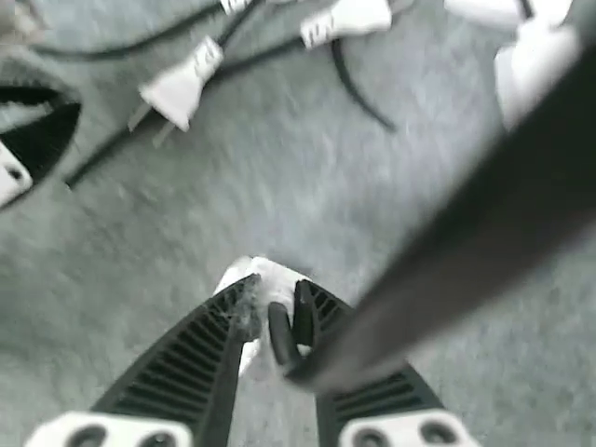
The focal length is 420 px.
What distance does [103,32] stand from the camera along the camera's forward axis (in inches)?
8.17

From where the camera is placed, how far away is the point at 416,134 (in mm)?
205

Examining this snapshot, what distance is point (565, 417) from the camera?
21.4 cm

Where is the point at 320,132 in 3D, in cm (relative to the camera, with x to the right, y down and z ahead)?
(1.3, -4.2, 20.6)

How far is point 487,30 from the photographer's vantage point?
20.2 centimetres

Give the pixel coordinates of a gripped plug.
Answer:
[264, 272]

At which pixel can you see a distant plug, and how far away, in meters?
(177,88), 0.194 meters

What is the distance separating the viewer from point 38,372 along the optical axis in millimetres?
206

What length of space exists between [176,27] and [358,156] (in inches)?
4.32

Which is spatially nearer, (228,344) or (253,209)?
(228,344)

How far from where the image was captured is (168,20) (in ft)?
0.685

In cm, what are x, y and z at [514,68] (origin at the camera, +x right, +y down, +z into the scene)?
(9.6, -6.5, 18.4)

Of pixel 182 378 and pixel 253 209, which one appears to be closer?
pixel 182 378

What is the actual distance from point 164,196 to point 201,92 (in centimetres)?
5.4

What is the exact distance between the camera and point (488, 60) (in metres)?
0.204

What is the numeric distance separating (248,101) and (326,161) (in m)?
0.048

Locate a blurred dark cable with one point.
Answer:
(483,204)

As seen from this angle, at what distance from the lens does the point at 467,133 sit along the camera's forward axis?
0.205 metres

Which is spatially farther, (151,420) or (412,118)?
(412,118)

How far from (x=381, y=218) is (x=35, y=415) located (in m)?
0.195
